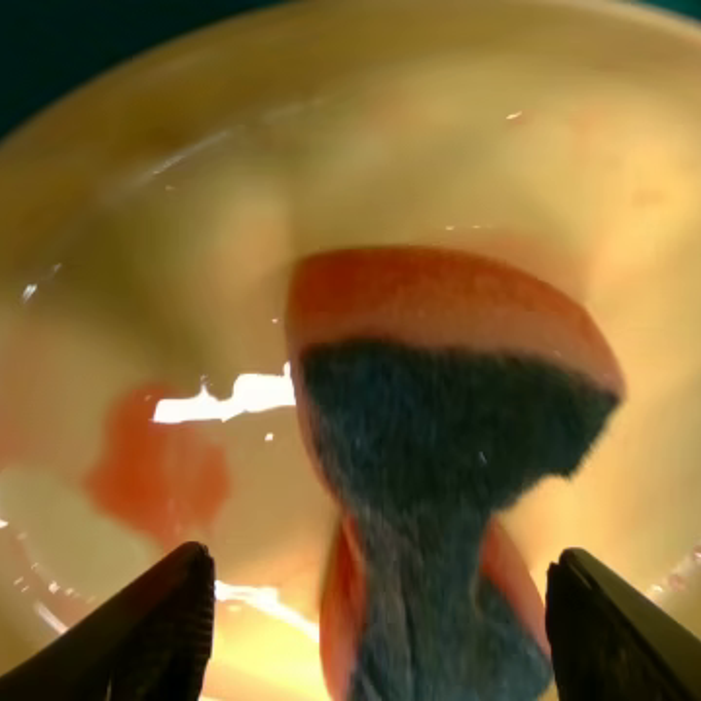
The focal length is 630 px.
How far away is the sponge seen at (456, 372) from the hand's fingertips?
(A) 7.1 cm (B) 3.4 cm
B
